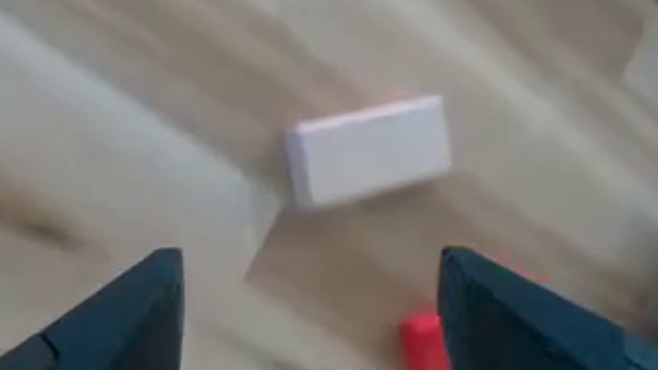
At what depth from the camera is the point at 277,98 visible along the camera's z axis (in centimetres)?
25.0

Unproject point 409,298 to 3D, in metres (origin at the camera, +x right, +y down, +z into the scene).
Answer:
(0.031, 0.045, 0.275)

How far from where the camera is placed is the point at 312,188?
244mm

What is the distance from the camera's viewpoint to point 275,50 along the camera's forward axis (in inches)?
9.81

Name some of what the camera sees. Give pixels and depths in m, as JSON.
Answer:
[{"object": "tan block", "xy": [368, 152], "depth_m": 0.253}, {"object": "red block", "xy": [424, 354], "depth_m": 0.265}]

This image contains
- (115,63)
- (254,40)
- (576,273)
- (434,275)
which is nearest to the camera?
(115,63)

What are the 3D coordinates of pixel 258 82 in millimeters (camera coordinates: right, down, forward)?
(-26, -38, 246)

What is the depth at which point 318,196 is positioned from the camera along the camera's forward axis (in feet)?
0.804

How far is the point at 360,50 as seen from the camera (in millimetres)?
265

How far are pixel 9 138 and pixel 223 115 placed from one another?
2.89 inches

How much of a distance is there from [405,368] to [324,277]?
51 mm

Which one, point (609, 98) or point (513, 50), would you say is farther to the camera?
point (609, 98)

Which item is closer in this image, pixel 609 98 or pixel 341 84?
pixel 341 84

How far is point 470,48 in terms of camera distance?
288 mm

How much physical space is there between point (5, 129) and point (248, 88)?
0.280 feet

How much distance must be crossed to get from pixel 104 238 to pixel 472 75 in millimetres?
164

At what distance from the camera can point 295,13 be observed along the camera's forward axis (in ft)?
0.829

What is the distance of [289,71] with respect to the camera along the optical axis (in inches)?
9.91
